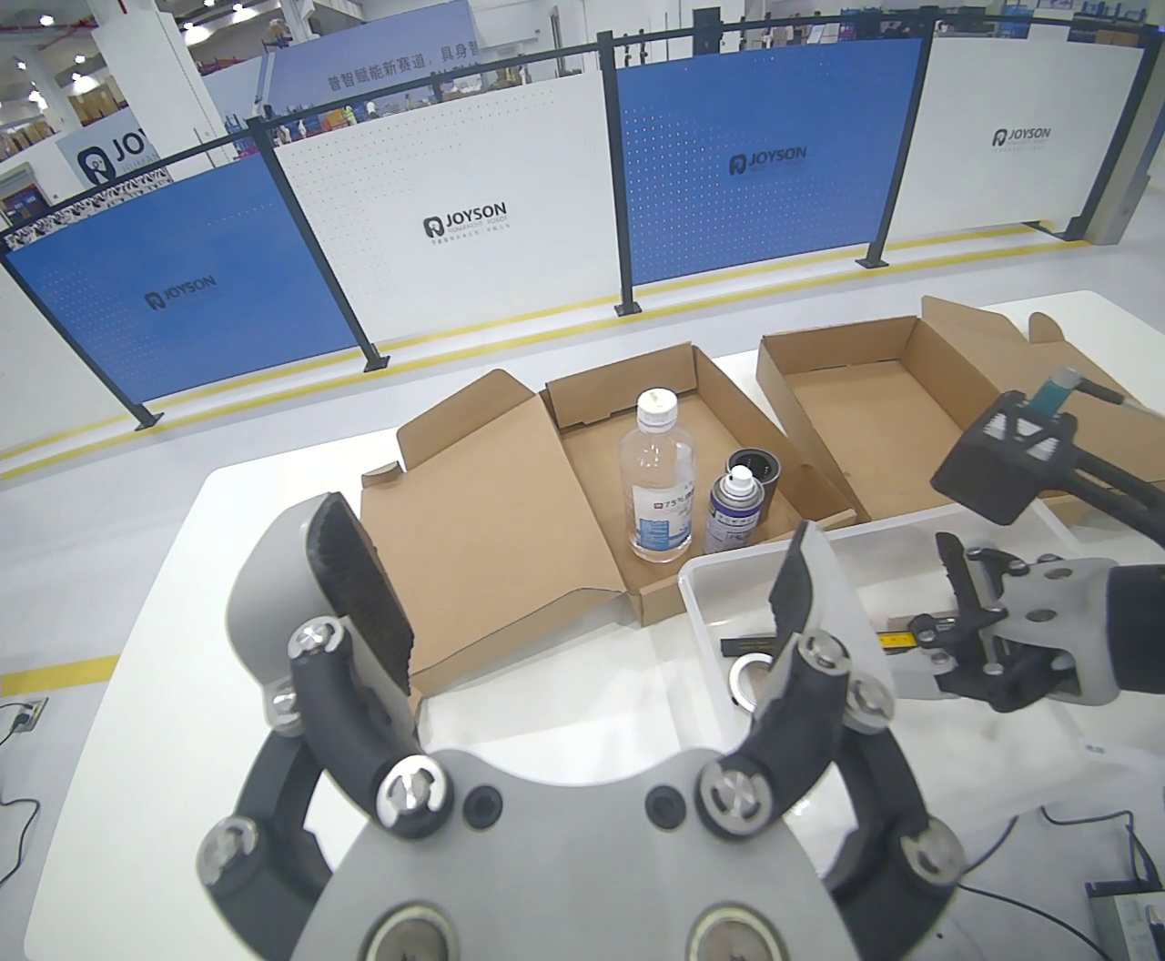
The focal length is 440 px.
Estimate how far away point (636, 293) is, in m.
2.502
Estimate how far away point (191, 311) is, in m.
2.141
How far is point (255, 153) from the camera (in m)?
1.749
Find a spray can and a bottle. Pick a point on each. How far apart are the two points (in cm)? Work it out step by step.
Spray can: pixel (738, 499), depth ≈ 36.4 cm
Bottle: pixel (657, 459), depth ≈ 35.1 cm
Difference in the image plane ≈ 7.7 cm
Depth difference = 36.4 - 35.1 = 1.3 cm
Distance = √(difference in the image plane² + depth difference²) = √(7.7² + 1.3²) = 7.8 cm
